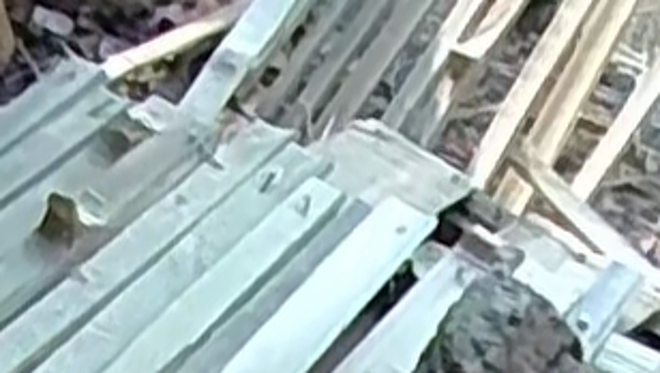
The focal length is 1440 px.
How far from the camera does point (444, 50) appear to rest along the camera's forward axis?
1.180 metres

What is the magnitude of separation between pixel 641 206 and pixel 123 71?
1.575 ft

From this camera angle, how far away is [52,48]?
1380 millimetres

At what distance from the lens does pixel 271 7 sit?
1.103 m

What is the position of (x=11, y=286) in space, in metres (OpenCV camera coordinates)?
(-0.145, 0.046, 0.658)

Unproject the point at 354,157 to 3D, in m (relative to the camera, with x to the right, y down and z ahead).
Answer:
(0.013, -0.015, 0.753)

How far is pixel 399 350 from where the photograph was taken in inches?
23.52

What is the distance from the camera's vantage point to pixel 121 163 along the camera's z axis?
72.8 cm

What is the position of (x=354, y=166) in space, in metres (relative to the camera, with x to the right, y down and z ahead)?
(0.013, -0.010, 0.745)

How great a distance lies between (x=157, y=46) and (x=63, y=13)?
0.115m

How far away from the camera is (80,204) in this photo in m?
0.699

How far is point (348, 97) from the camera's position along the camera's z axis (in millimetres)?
1309

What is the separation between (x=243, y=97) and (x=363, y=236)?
0.661 metres

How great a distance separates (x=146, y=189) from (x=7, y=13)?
0.739 metres

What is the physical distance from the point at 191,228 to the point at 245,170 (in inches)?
1.86

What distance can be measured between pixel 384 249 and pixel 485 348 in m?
0.141

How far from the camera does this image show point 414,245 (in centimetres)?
66.2

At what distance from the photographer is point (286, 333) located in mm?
629
